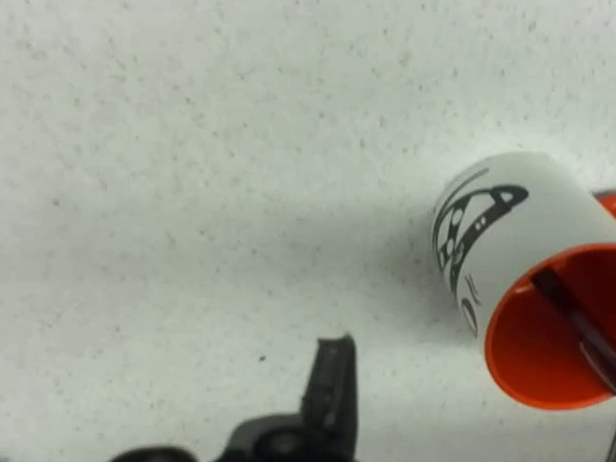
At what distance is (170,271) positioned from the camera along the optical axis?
14.34 inches

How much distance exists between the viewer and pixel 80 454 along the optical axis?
1.345 ft

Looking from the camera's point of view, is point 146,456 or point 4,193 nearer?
point 146,456

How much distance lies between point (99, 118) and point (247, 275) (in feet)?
0.33

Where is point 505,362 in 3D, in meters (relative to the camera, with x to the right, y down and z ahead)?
(0.084, 0.056, 0.302)

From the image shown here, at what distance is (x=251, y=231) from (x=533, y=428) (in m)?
0.22

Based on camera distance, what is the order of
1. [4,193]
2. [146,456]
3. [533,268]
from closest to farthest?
1. [146,456]
2. [533,268]
3. [4,193]

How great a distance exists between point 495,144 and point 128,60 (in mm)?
168

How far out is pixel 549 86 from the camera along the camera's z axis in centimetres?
33.7

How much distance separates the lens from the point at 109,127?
1.089 feet

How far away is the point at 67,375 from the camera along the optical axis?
385 millimetres

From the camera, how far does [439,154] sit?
34.8cm

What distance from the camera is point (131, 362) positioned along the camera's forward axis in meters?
0.39

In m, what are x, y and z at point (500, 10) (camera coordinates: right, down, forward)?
(0.085, -0.098, 0.321)

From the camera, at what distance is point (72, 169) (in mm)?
338

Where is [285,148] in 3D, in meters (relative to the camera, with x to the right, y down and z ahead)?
(-0.009, -0.038, 0.342)

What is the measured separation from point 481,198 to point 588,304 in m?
0.07

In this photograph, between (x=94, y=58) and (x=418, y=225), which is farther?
(x=418, y=225)

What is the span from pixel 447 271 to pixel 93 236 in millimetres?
164

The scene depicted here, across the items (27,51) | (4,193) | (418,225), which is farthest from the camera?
(418,225)

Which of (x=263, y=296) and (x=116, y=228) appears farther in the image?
(x=263, y=296)

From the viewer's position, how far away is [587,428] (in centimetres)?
43.7

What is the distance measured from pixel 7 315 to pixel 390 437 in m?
0.22
